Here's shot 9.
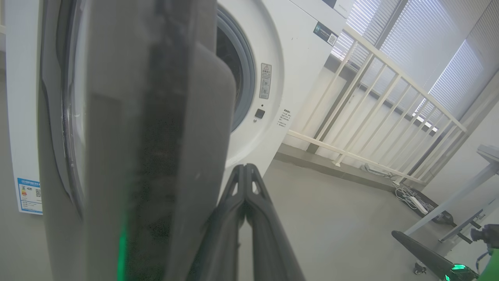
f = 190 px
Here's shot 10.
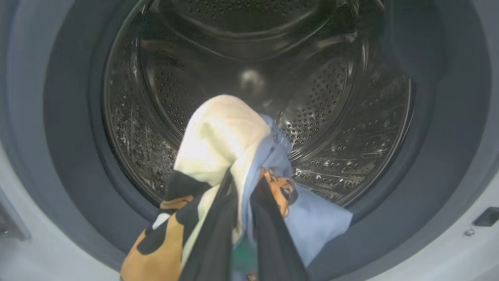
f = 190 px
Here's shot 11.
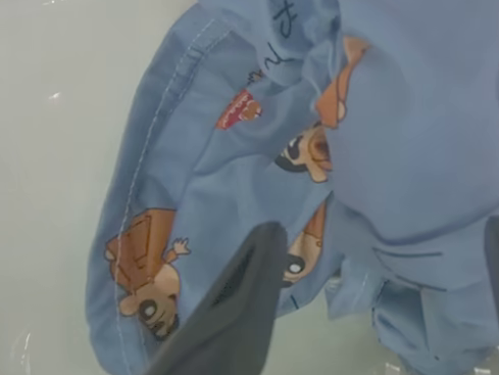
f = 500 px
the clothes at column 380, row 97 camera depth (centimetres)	11.6
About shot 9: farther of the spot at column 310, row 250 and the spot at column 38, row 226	spot at column 310, row 250
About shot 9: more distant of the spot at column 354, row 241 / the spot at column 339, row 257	spot at column 354, row 241
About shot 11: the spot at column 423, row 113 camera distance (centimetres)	11.1
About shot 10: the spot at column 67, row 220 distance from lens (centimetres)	13.2
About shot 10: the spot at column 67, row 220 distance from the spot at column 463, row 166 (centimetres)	28.0
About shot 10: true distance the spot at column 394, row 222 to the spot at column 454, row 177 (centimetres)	6.8
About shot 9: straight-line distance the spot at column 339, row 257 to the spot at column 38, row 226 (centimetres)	89.5
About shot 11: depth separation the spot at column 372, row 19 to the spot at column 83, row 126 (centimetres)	10.4
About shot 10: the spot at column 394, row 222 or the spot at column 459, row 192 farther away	spot at column 394, row 222
